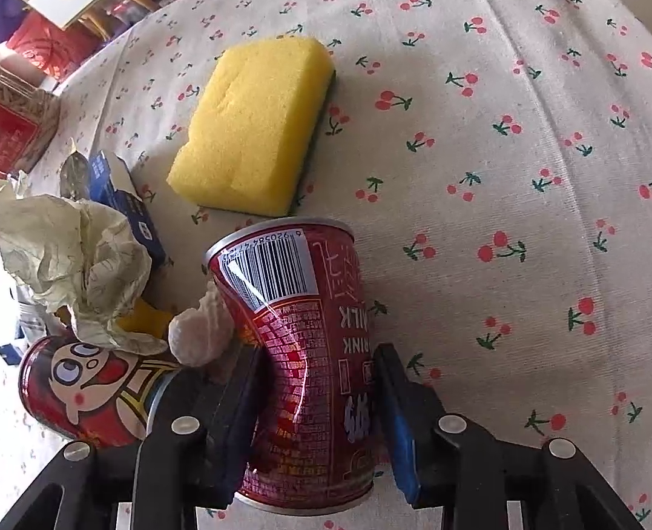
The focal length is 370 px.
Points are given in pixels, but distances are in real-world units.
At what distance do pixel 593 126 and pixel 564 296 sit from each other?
0.078 meters

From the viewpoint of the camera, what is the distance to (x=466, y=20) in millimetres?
158

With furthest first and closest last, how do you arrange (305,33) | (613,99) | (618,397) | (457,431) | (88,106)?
(88,106) > (305,33) > (613,99) > (618,397) > (457,431)

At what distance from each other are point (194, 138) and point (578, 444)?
207 mm

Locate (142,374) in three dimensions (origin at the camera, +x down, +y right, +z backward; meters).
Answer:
(0.042, -0.071, -0.128)

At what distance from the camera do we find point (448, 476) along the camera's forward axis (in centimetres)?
6.5

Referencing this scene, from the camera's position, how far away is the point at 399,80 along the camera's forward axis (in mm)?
164

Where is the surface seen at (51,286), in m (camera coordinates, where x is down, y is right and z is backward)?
(0.009, -0.112, -0.122)

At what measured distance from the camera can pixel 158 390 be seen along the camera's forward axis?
123 millimetres

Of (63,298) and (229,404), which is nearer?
(229,404)

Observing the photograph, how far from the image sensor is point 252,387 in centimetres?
8.9

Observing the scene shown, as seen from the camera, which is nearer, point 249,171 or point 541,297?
point 541,297

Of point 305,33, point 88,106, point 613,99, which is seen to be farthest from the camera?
point 88,106

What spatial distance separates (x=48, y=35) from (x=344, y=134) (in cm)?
144.0

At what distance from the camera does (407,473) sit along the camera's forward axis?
6.9cm

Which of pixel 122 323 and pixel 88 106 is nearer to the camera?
pixel 122 323

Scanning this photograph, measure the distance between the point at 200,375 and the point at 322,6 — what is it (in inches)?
8.81

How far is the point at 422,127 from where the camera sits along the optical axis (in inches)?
6.05

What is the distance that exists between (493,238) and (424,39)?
0.371 feet

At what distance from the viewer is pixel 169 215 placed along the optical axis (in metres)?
0.198

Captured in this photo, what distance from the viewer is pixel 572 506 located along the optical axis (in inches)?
1.88

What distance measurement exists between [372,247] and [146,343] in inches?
4.04

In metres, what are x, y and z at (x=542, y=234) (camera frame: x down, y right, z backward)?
(-0.011, 0.082, -0.124)
